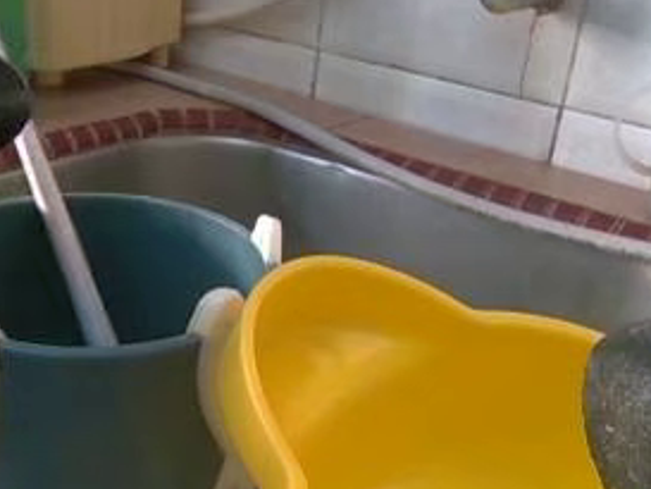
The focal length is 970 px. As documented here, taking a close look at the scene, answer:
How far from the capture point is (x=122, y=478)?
0.183m

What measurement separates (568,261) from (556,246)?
0.034 feet

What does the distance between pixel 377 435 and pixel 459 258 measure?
16.60 inches

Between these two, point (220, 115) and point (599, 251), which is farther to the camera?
point (220, 115)

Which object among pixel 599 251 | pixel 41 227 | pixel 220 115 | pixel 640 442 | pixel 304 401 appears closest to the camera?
pixel 640 442

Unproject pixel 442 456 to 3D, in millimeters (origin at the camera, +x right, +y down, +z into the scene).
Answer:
(22, 41, 187)

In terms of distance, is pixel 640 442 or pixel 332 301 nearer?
pixel 640 442

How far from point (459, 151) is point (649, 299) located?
176 mm

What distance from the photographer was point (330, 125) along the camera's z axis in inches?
26.70

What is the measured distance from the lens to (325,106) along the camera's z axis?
28.43 inches

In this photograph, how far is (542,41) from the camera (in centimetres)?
63.3

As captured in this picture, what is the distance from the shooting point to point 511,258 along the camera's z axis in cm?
57.4

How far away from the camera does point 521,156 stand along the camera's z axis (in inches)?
25.80

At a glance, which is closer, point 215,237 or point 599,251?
point 215,237

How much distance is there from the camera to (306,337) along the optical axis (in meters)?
0.171

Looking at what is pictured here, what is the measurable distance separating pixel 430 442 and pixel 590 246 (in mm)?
380

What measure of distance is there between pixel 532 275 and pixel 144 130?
0.276 m

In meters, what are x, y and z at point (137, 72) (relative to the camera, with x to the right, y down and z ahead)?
(-0.146, -0.133, 0.736)

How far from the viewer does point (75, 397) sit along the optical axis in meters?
0.173

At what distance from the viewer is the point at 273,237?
0.221 m

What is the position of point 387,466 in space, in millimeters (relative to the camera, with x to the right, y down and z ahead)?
(12, 42, 183)

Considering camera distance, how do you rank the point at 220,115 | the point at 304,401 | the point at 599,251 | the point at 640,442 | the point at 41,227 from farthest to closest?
the point at 220,115 → the point at 599,251 → the point at 41,227 → the point at 304,401 → the point at 640,442

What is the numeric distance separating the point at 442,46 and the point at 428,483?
0.523 metres
